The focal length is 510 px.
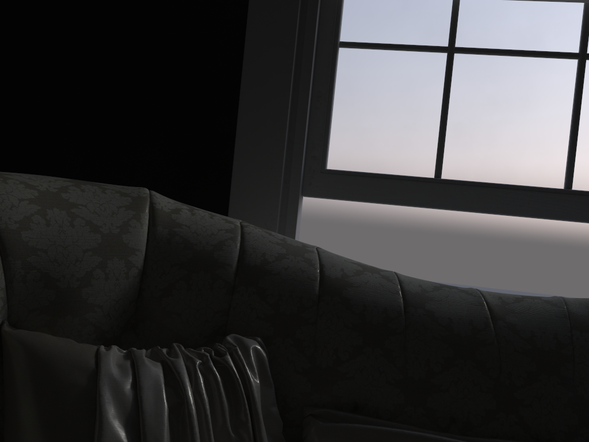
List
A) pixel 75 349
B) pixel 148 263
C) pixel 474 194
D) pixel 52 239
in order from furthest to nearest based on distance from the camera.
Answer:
pixel 474 194 > pixel 148 263 > pixel 52 239 > pixel 75 349

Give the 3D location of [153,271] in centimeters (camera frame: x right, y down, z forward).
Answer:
(-32, 9, 116)

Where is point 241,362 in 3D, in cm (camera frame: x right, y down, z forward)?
(-11, 26, 102)

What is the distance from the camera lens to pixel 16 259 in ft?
3.16

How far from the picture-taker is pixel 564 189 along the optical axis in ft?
5.59

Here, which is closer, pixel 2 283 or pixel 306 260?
pixel 2 283

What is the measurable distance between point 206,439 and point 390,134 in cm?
125

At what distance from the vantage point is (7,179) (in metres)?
1.06

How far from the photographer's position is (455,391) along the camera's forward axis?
1119 mm

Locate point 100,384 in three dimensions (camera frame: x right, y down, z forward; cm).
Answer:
(-33, 26, 87)

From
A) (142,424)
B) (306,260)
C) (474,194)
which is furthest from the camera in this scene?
(474,194)

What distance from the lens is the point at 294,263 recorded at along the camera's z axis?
4.12 feet

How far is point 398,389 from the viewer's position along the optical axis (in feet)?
3.68

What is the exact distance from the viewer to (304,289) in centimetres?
121

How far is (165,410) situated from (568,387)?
845mm

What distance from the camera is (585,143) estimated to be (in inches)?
67.3

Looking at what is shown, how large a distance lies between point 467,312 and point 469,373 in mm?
154

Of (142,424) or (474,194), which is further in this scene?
(474,194)

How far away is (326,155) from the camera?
71.5 inches

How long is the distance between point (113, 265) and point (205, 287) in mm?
208

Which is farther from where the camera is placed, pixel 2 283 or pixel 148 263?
pixel 148 263

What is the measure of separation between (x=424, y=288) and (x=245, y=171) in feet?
2.55

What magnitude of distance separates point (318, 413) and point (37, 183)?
78 centimetres
